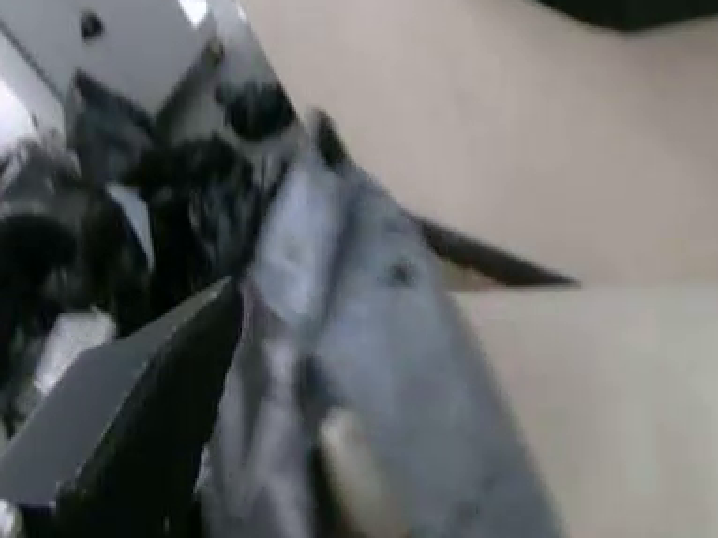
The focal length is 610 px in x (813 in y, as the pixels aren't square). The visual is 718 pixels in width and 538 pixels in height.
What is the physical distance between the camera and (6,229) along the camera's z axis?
39.75 inches

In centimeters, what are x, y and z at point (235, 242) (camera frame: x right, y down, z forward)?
(-18.2, -2.9, 94.6)

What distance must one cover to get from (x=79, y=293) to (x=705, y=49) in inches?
34.51

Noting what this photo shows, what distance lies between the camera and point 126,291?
3.138 ft

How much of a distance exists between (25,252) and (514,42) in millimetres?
859

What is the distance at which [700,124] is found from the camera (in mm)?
419

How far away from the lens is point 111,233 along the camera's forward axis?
94.3 cm

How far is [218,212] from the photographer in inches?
38.70

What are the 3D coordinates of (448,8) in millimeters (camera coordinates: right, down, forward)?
(79, -171, 529)

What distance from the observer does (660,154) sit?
0.464 m

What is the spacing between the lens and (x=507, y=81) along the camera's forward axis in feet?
1.758

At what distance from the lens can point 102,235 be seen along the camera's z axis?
0.940 m

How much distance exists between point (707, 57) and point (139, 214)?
0.787 meters

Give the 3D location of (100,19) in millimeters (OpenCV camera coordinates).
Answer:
(-516, -377, 1307)

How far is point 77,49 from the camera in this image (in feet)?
4.250
